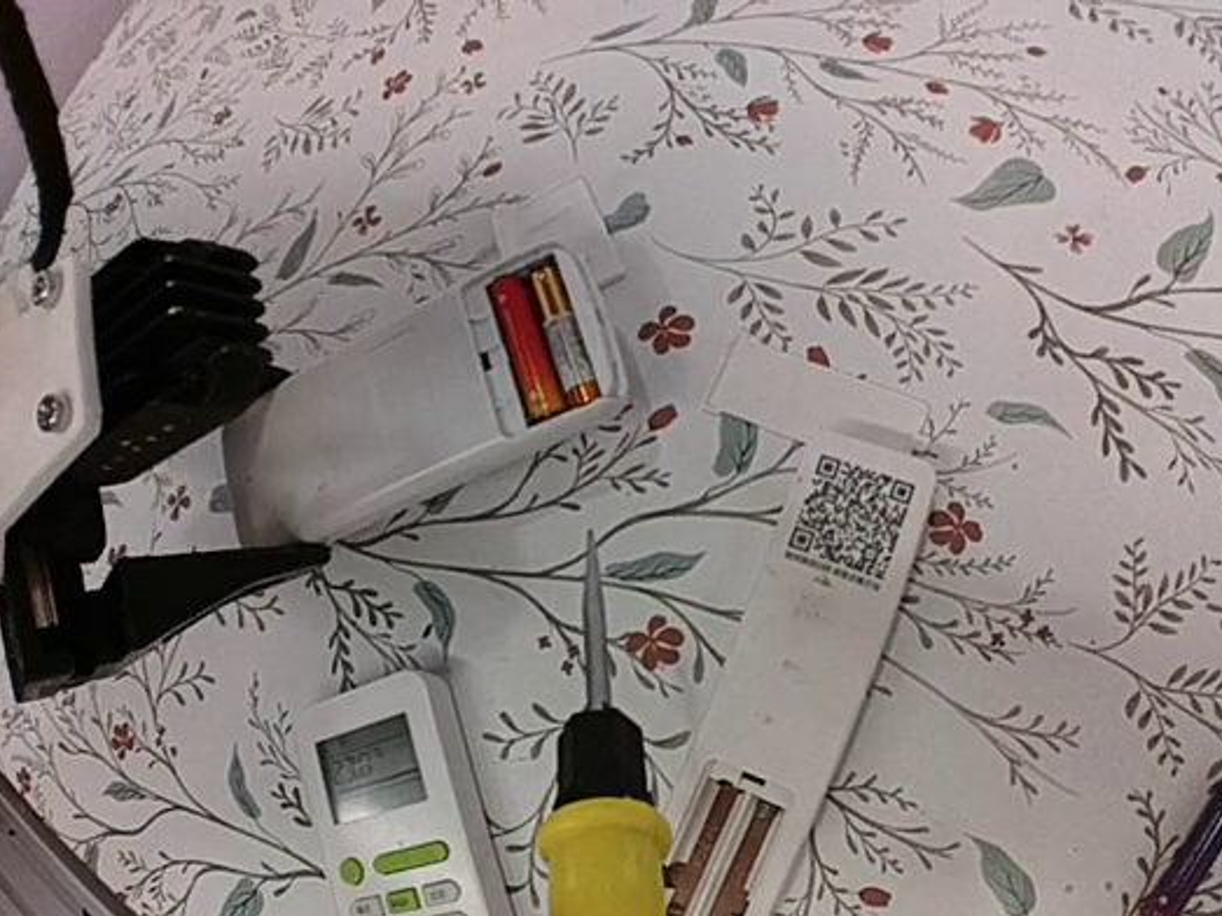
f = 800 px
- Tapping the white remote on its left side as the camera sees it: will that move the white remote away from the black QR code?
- no
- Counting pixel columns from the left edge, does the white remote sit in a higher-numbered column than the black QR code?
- no
